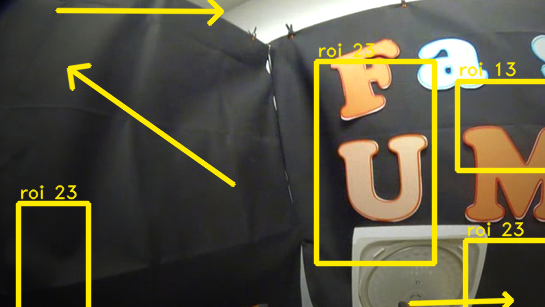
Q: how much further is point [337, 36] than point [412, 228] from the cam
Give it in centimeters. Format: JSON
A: {"answer_cm": 73.2}
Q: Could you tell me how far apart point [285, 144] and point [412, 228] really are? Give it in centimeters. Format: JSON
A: {"answer_cm": 84.0}
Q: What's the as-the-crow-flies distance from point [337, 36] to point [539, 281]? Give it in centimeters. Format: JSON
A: {"answer_cm": 132.1}
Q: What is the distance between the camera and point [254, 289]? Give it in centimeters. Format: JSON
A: {"answer_cm": 79.3}
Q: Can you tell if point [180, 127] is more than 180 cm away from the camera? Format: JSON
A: {"answer": false}
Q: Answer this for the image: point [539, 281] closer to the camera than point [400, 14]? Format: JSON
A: {"answer": true}
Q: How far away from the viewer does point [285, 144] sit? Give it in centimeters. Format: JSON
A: {"answer_cm": 117.5}
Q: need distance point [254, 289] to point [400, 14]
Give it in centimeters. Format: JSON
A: {"answer_cm": 132.0}
